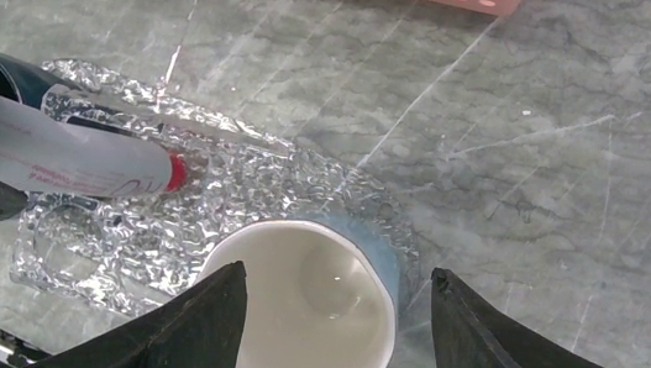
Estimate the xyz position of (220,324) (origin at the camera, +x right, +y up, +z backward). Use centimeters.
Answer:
(-2.4, -3.2, -12.1)

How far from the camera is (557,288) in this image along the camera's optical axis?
29.4 centimetres

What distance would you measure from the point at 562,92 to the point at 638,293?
12.0 cm

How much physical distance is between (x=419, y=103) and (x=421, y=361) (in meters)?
0.15

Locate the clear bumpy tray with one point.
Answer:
[131, 248]

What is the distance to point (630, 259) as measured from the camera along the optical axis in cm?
28.7

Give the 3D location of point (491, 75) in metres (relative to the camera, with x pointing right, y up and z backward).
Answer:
(0.095, 0.061, -0.304)

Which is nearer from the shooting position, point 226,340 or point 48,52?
point 226,340

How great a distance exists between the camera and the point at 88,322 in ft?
1.16

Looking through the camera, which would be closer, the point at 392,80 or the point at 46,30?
the point at 392,80

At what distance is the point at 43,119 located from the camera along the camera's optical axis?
0.704 ft

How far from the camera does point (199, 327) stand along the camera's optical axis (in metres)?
0.11

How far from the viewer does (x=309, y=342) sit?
0.29 m

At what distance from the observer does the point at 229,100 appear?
335 millimetres

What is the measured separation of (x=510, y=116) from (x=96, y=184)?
0.721ft

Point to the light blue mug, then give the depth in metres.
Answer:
[311,321], 0.316 metres

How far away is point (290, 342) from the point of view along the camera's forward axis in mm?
274

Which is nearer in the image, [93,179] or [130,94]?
[93,179]

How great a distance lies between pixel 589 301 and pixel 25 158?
11.26 inches
